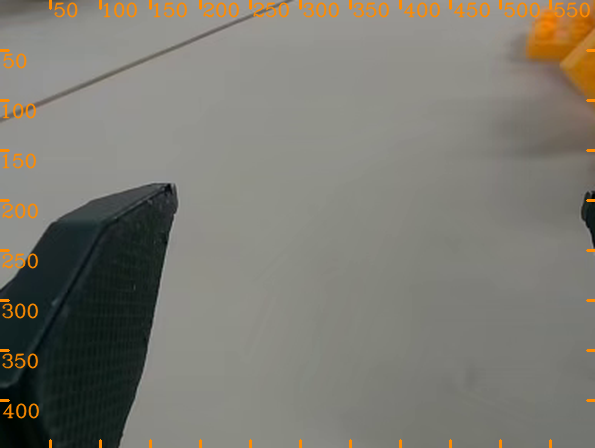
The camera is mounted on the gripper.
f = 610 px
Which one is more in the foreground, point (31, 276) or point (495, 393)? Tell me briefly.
Point (31, 276), it seems.
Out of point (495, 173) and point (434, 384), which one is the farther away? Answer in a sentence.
Point (495, 173) sits farther back.
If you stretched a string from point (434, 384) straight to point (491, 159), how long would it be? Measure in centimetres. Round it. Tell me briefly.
10 cm or so.
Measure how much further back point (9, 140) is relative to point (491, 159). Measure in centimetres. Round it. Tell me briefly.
Approximately 7 cm.
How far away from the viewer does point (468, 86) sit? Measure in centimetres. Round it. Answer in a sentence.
That's 26 cm.
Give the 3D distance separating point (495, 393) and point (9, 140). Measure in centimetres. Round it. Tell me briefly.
roughly 25 cm
